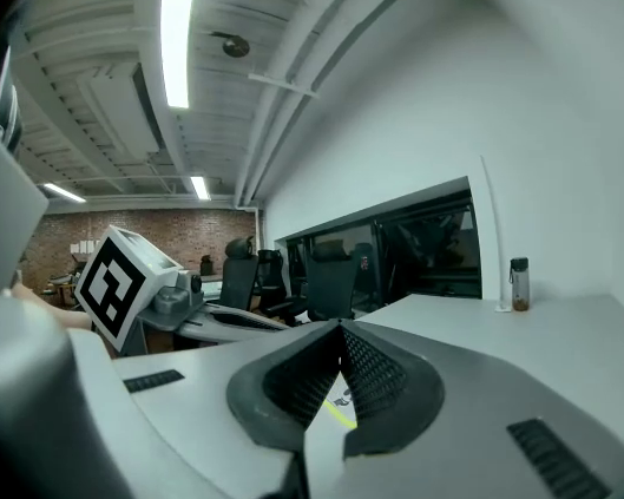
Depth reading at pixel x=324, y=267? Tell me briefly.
Estimated at 1.50 m.
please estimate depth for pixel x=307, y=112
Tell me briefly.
That's 1.75 m.
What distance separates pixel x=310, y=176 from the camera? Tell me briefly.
Roughly 2.05 m.
